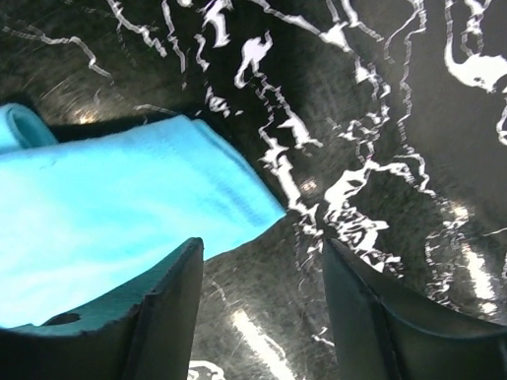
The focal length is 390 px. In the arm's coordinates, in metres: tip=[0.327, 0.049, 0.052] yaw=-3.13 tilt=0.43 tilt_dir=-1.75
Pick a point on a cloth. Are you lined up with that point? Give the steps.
Cloth: pixel (52, 223)
Spot straight below the gripper: (254, 201)
Error right in the picture: about -0.092 m
Error up in the picture: about -0.002 m
Picture right, in the arm's axes = (cos(yaw), sin(yaw)) = (cos(-3.13), sin(-3.13)) = (-1.000, -0.012)
Picture up, in the arm's axes = (-sin(yaw), cos(yaw)) = (0.012, -1.000)
Move = error right * picture right + error up * picture up = -0.092 * (-1.000, -0.012) + (-0.002) * (0.012, -1.000) = (0.092, 0.003) m
Goal = tip + move = (0.327, 0.049) + (0.092, 0.003) = (0.419, 0.052) m
Distance to move = sqrt(0.092^2 + 0.003^2) = 0.092 m
Lined up (within 0.02 m)? 0.092 >= 0.02, so no
